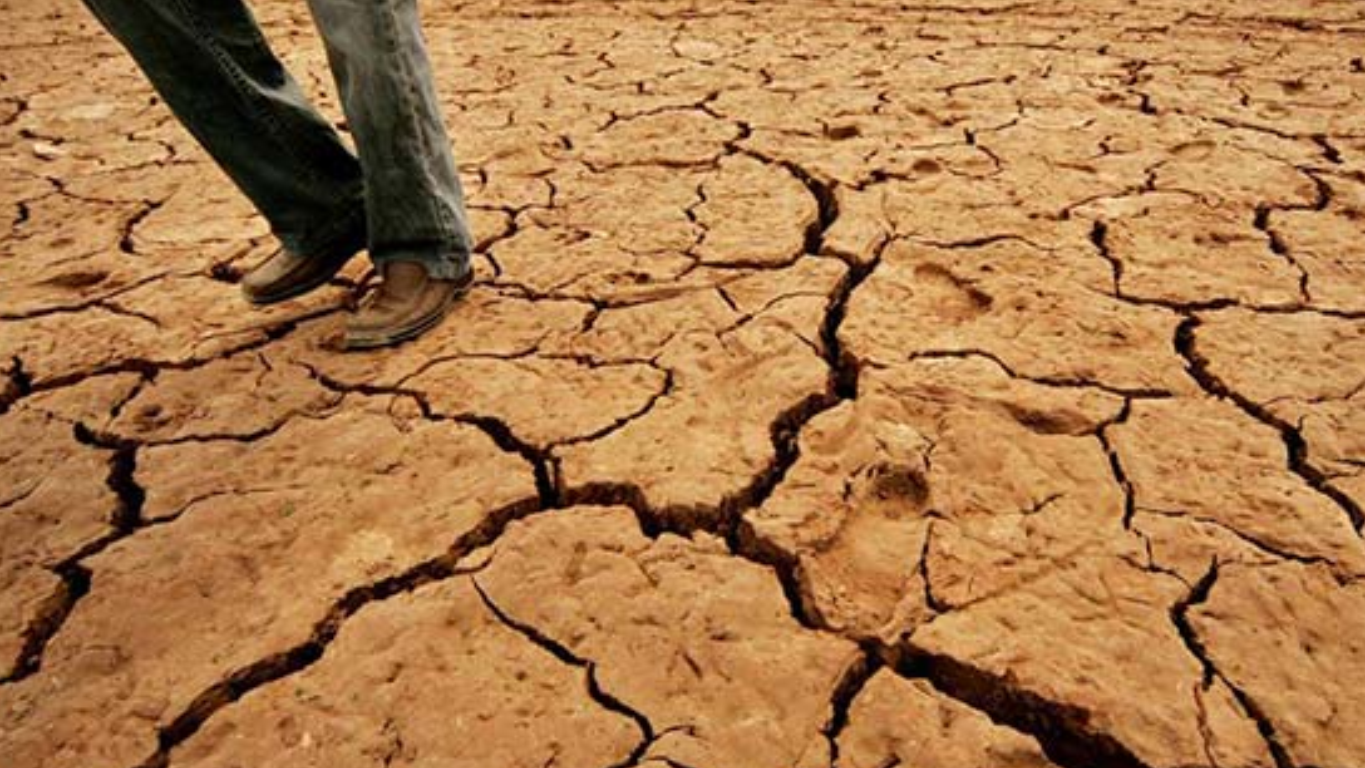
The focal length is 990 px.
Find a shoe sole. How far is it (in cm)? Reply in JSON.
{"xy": [410, 327], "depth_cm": 178.0}
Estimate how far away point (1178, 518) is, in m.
1.387
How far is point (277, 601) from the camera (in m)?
1.317
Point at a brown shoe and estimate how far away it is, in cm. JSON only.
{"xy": [402, 307], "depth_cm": 179.1}
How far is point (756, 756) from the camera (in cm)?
114.5
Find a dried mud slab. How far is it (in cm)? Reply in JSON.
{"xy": [222, 588], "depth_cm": 133.7}
